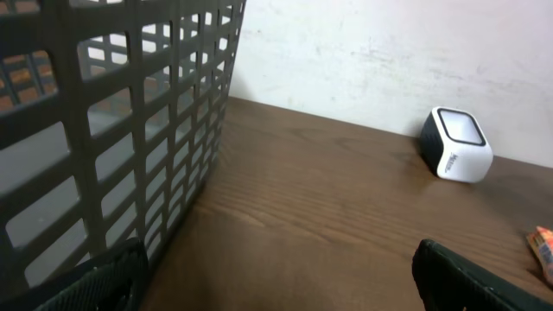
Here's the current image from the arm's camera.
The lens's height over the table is 24.7 cm.
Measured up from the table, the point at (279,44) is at 12.9 cm.
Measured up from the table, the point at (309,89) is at 5.1 cm.
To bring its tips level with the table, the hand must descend 16.7 cm.
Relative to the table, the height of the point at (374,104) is 5.1 cm.
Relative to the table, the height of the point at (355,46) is 15.4 cm.
